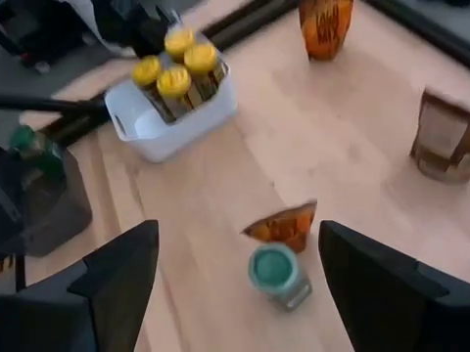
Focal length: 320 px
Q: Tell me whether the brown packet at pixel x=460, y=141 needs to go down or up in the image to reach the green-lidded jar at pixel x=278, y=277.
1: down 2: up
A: 1
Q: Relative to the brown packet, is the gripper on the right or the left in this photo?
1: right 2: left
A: 2
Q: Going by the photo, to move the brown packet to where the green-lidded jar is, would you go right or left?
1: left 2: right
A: 1
